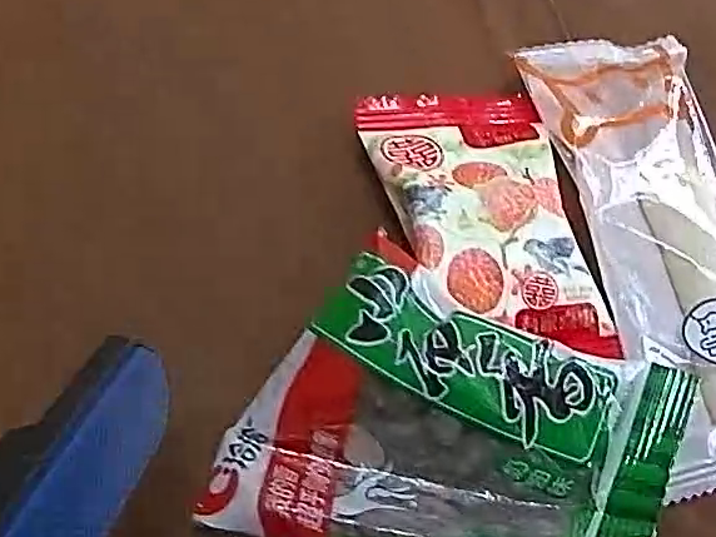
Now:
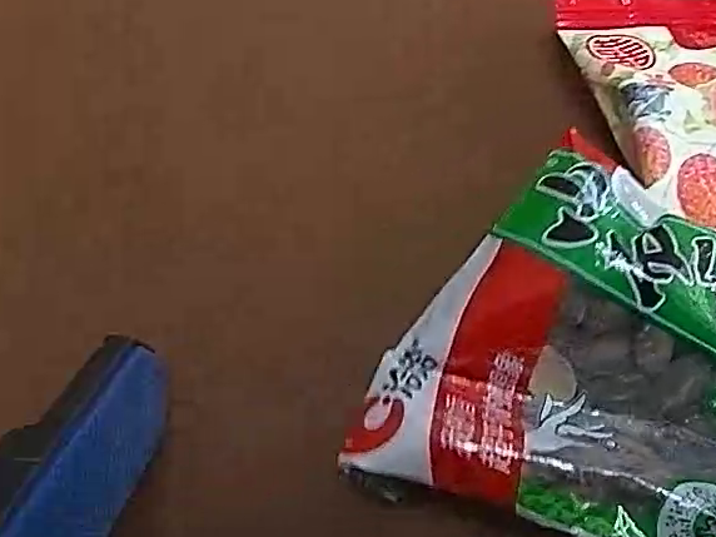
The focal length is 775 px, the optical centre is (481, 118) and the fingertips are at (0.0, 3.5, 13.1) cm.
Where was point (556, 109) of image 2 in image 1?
[367, 205]
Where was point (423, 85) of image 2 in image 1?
[256, 177]
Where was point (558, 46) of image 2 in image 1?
[361, 147]
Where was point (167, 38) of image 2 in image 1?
[29, 114]
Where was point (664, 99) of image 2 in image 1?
[442, 199]
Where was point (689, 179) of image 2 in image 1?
[458, 272]
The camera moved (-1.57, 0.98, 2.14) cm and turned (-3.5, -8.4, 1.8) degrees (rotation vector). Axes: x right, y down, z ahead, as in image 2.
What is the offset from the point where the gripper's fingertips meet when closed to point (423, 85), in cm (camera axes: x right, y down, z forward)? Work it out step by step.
In image 1: (256, 177)
Lens distortion: too large to triangulate
Depth ≈ 14.9 cm
Right of the camera = (x - centre x) * depth / focal length = (423 - 481) * 14.9 / 775 = -1.1 cm
Down from the camera = (y - centre y) * depth / focal length = (85 - 118) * 14.9 / 775 = -0.6 cm
Offset = (right, down, depth) - fingertips = (-1.1, -0.6, 14.9) - (0.0, 3.5, 13.1) = (-1.1, -4.1, 1.8) cm
If I closed now, would that point be between the fingertips? no
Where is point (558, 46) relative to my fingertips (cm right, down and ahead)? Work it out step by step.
In image 1: (361, 147)
Lens distortion: small
With the camera's turn undone = (361, 147) rotated by (3.5, 8.4, -1.8) degrees = (476, 101)
Shift in x = 476 - 558 = -82 px
Pixels from centre = 476 - 481 = -5 px
Depth = (focal length * move right - pixels from centre * move ahead) / shift = (775 * (-1.57) - (-5) * 2.14) / (-82) = (-1216.75 - (-10.7)) / (-82) = -1206.05 / (-82) = 14.7 cm
Right of the camera = (x - centre x) * depth / focal length = (558 - 481) * 14.7 / 775 = 1.5 cm
Down from the camera = (y - centre y) * depth / focal length = (46 - 118) * 14.7 / 775 = -1.4 cm
Offset = (right, down, depth) - fingertips = (1.5, -1.4, 14.7) - (0.0, 3.5, 13.1) = (1.5, -4.9, 1.6) cm
If I closed now, would that point be between the fingertips? no
